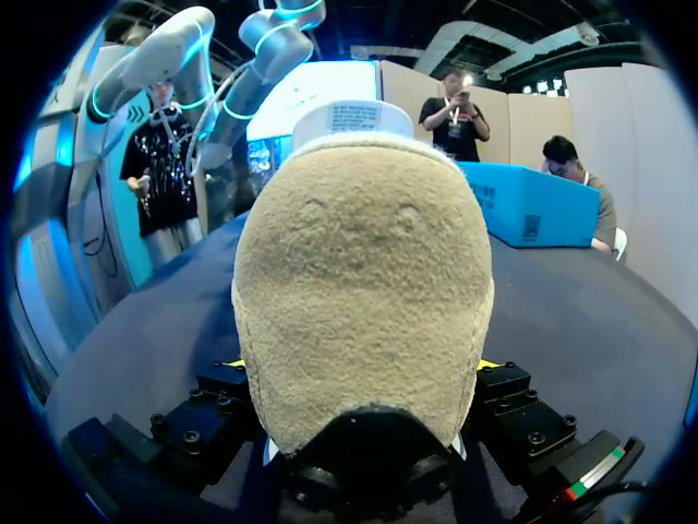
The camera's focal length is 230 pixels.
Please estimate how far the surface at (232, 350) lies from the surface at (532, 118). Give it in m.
2.74 m
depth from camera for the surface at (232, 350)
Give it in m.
0.15 m
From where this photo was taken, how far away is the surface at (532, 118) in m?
1.47 m
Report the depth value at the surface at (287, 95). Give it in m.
1.35 m
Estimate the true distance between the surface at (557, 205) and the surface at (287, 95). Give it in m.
1.89 m
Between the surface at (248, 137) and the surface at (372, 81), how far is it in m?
1.10 m
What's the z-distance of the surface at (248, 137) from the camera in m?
1.46 m
